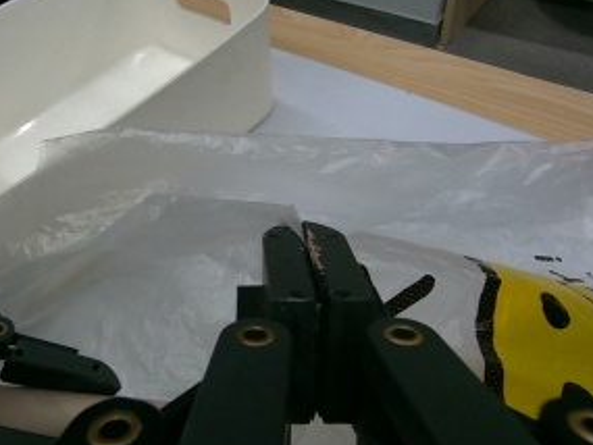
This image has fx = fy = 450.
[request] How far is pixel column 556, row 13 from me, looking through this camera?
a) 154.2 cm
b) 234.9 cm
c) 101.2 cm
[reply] a
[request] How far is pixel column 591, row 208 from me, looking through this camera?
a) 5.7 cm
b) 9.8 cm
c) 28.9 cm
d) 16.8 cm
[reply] c
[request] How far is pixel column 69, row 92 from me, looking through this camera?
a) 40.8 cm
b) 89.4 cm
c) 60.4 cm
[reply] a
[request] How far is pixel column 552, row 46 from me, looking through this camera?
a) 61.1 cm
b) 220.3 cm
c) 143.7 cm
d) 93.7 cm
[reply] c
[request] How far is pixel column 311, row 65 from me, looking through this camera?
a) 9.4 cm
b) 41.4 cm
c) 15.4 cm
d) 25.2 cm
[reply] b
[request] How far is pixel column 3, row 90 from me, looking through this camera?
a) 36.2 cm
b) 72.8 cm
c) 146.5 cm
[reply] a
